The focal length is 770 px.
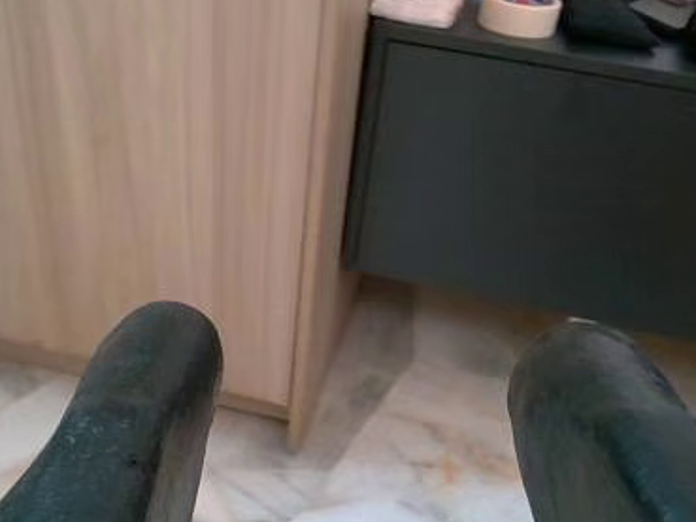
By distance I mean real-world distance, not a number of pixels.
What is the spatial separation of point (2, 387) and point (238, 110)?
0.616 m

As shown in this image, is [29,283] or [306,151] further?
[29,283]

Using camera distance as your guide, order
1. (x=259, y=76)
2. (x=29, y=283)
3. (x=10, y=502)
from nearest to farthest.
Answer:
1. (x=10, y=502)
2. (x=259, y=76)
3. (x=29, y=283)

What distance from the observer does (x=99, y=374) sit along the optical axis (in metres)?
0.083

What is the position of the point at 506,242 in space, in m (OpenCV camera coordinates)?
(0.206, -0.023, 1.024)

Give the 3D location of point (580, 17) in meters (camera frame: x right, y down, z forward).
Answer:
(0.272, -0.285, 0.947)

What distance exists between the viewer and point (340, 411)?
1.170 m

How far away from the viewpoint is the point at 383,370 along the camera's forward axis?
49.64 inches

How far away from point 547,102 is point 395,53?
187 mm

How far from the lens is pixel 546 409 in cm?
9.5

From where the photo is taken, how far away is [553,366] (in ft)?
0.321

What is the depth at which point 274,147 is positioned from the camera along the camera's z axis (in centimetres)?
83.5

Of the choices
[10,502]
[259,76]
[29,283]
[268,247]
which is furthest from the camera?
[29,283]

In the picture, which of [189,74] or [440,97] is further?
[440,97]

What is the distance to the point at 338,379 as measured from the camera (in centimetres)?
123.0

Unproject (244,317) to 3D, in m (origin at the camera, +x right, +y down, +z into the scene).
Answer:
(-0.134, 0.073, 0.967)

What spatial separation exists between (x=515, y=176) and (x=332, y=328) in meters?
0.360

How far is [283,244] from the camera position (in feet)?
2.946

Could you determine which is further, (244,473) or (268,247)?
(244,473)

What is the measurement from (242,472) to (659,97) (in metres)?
0.709

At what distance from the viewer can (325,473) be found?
41.91 inches

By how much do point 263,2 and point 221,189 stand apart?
0.706 feet
